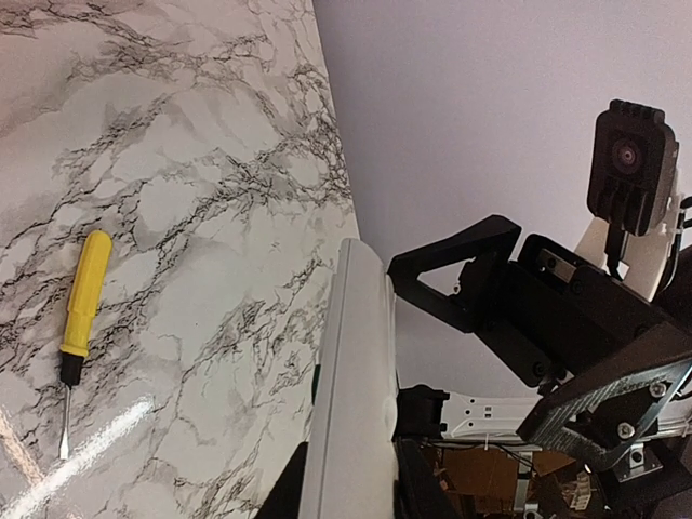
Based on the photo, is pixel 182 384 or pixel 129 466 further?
pixel 182 384

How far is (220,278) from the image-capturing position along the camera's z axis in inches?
12.65

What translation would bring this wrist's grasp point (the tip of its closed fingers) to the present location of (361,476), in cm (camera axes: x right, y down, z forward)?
(0.1, -1.4, -3.2)

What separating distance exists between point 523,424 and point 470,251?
0.301 ft

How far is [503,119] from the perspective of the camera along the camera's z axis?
53.2 centimetres

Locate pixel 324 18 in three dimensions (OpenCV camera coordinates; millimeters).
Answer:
(-51, -457, 566)

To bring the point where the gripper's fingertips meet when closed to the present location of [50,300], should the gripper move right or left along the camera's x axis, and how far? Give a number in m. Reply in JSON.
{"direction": "left", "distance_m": 0.188}

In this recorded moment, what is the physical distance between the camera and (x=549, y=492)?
0.731 metres

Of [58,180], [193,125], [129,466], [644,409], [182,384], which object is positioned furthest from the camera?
[193,125]

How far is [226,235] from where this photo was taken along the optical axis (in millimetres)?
334

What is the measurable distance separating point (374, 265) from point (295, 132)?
384 mm

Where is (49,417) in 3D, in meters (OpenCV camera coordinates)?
(-0.187, 0.093, 0.158)

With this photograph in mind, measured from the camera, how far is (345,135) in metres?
0.630

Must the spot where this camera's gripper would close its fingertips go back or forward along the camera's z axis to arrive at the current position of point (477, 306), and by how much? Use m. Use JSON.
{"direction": "forward", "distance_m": 0.094}

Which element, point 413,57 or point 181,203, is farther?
point 413,57

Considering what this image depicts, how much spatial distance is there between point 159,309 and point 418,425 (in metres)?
0.382

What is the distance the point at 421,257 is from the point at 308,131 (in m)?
0.402

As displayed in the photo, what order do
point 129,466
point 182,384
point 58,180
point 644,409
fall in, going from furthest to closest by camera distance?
point 182,384 → point 129,466 → point 58,180 → point 644,409

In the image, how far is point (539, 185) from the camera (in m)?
0.546

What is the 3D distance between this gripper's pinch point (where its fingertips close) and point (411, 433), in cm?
43.3

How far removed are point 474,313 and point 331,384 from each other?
0.128 m

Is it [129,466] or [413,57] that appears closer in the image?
[129,466]

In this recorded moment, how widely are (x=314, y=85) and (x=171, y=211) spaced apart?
1.152 feet

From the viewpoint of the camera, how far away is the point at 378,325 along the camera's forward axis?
104 millimetres

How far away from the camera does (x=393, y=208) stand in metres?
0.647

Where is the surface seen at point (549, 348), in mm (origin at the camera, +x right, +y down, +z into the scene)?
(99, 41, 162)

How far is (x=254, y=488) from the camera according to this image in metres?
0.325
